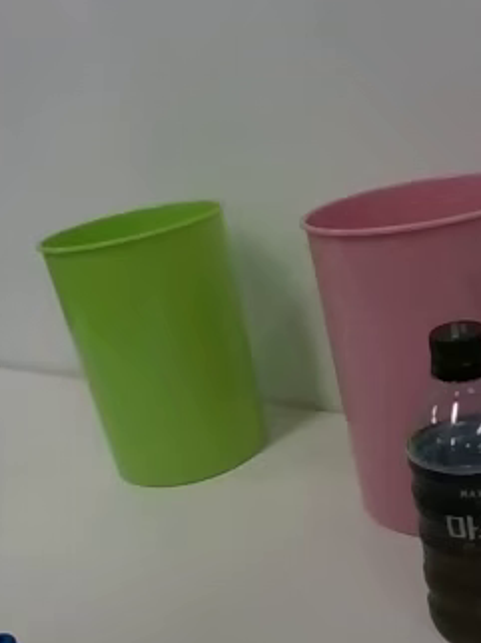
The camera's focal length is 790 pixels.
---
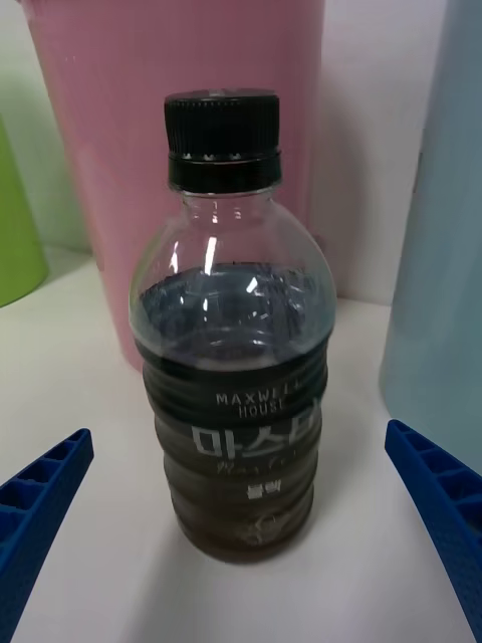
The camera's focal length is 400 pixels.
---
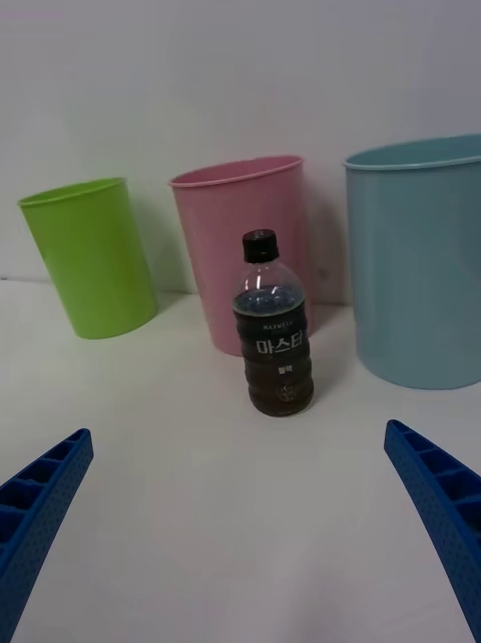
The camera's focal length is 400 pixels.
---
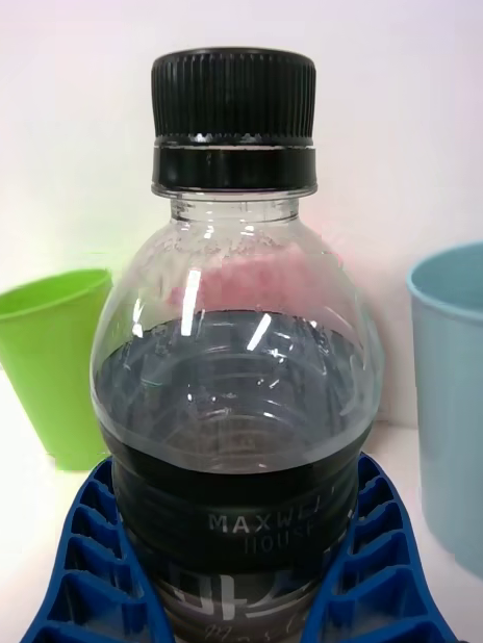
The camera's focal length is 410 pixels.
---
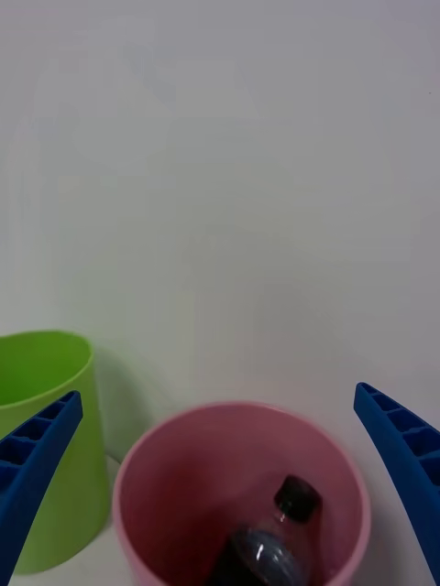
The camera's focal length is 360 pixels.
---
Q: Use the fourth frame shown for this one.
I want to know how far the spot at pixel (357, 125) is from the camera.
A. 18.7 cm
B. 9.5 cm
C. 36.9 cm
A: C.
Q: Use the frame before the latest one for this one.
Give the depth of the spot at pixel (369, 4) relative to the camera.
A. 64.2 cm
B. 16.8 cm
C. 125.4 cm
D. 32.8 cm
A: D.
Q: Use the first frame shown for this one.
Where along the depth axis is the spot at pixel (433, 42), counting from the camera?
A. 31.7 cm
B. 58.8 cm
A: B.
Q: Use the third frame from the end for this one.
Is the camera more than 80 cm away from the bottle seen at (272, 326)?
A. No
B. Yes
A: A.
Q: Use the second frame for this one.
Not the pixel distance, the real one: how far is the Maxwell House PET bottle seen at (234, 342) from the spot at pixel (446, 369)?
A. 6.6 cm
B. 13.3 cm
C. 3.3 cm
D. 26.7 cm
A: B.
